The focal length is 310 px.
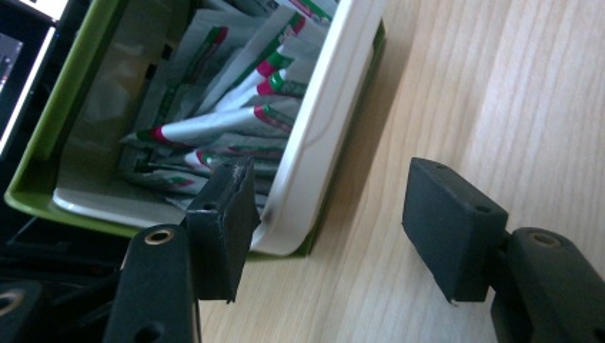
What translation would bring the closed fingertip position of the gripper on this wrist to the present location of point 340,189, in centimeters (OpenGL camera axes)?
(1.1, -0.2, -5.9)

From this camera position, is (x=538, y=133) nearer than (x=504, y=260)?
No

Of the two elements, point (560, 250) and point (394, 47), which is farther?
point (394, 47)

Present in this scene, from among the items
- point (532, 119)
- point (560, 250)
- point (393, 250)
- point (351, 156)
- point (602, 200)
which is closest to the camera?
point (560, 250)

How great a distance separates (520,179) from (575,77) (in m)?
0.040

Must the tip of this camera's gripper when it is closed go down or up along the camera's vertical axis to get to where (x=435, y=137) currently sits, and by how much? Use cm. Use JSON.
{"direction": "up", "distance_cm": 2.3}

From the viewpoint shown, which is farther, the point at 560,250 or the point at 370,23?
the point at 370,23

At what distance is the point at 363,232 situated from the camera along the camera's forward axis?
0.501 ft

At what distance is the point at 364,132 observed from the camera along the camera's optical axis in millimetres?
173

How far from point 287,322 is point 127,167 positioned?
0.129m

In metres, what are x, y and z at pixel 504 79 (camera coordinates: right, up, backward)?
(0.083, 0.038, -0.126)

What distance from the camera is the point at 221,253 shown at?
0.074 meters

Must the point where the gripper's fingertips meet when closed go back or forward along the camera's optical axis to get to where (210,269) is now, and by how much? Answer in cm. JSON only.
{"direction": "back", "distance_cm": 3.8}

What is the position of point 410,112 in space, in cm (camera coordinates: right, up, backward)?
(5.4, 3.0, -15.5)

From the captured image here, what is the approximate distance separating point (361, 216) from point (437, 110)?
6.2 centimetres

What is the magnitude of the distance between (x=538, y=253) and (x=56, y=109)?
13.7 centimetres

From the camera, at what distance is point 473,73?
0.137 m

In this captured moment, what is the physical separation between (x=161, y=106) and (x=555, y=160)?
202mm

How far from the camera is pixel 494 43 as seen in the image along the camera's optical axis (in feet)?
0.441

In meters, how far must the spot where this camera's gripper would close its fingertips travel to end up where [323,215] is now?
0.065

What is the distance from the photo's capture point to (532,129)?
113 millimetres

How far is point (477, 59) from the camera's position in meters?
0.138

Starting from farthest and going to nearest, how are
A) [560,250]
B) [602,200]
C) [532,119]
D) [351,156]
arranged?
[351,156]
[532,119]
[602,200]
[560,250]

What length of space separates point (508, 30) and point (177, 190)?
0.178m

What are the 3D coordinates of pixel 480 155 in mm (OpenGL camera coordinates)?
(71, 7, -124)

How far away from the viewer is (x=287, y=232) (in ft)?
0.335

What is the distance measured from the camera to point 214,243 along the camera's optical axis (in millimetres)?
74
